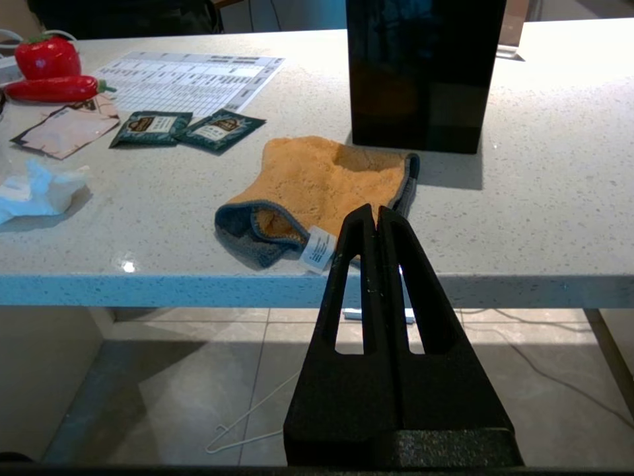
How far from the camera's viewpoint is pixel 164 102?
0.616 metres

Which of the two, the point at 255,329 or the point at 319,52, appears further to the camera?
the point at 255,329

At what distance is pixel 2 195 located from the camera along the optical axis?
409 mm

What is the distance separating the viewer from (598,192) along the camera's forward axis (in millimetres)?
382

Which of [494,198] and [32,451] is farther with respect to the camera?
[32,451]

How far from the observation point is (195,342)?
1496 mm

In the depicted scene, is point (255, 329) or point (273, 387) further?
point (255, 329)

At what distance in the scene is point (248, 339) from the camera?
4.842 feet

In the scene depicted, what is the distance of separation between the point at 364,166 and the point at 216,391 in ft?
3.695

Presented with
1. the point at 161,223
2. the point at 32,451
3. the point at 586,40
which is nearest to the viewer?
the point at 161,223

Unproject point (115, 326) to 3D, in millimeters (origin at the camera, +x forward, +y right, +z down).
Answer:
(1588, -720, 321)

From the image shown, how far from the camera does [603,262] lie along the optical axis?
0.315m

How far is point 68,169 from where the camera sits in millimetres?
491

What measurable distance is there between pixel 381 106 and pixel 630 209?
24.9 cm

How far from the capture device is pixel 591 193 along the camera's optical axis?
15.01 inches

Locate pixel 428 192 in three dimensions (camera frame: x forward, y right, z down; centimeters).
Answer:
(40.5, 10.8, -4.4)

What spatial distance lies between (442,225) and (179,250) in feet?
0.737

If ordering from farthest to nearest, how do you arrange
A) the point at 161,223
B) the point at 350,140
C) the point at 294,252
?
the point at 350,140, the point at 161,223, the point at 294,252

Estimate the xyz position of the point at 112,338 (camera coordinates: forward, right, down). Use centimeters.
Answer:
(155.3, -71.6, 35.6)

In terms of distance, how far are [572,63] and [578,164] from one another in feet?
0.952

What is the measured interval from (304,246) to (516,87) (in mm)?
418

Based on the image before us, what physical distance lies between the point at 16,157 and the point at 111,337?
118.7 centimetres

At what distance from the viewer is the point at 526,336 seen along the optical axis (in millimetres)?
1362
